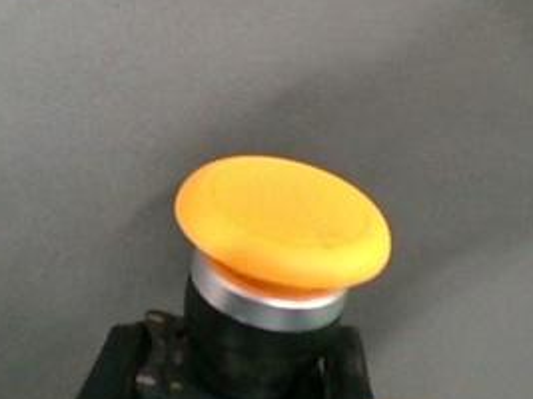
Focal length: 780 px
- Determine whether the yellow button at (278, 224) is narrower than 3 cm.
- no
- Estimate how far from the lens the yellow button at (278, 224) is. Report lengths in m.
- Depth: 0.138 m.
